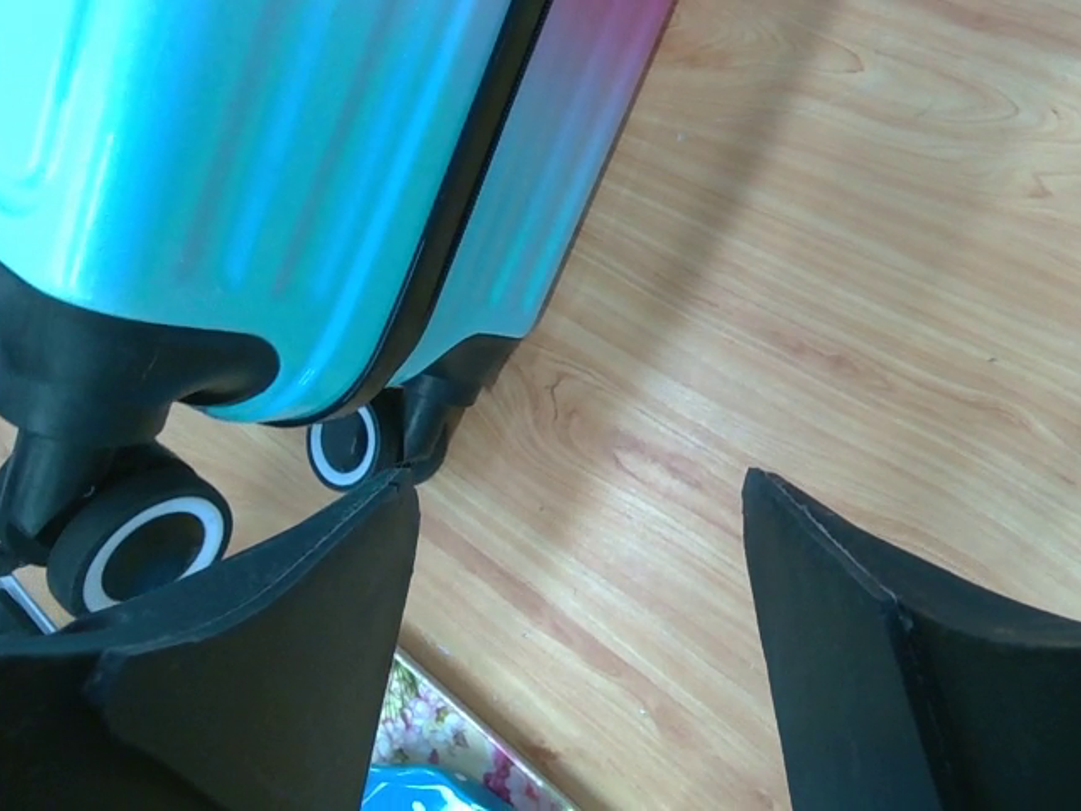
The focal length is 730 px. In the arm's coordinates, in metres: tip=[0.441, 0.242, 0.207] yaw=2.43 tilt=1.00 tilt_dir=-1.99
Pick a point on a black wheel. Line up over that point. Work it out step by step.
Black wheel: at (146, 536)
Going straight down, the gripper lands at: (749, 465)
Gap right in the image: about -0.146 m
Gap up in the image: about -0.019 m
Image right, in the arm's axes = (cos(yaw), sin(yaw)) = (cos(2.43), sin(2.43)) = (-0.757, 0.653)
Image up, in the arm's axes = (-sin(yaw), cos(yaw)) = (-0.653, -0.757)
Move = gap right * image right + gap up * image up = -0.146 * (-0.757, 0.653) + (-0.019) * (-0.653, -0.757) = (0.123, -0.081) m
New position = tip + move = (0.441, 0.242) + (0.123, -0.081) = (0.564, 0.161) m
Length of the move = sqrt(0.123^2 + (-0.081)^2) = 0.147 m
Lined up to begin with (within 0.02 m)? 0.147 >= 0.02, so no
